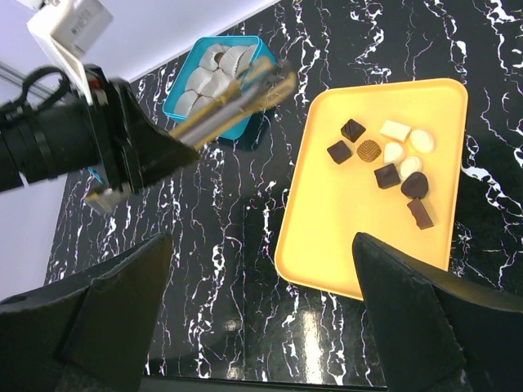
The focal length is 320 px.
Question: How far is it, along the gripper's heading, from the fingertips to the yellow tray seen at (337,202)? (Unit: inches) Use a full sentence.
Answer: The forward offset of the yellow tray seen at (337,202) from the gripper's fingertips along the gripper's pointing direction is 8.3 inches.

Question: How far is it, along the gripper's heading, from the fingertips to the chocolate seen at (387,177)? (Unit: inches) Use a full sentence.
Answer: The forward offset of the chocolate seen at (387,177) from the gripper's fingertips along the gripper's pointing direction is 8.2 inches.

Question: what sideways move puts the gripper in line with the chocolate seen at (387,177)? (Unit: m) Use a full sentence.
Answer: To line the gripper up with the chocolate seen at (387,177), it needs to move 0.162 metres right.

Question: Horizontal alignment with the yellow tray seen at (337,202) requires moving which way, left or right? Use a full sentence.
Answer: To line up with the yellow tray seen at (337,202), the gripper must shift right.

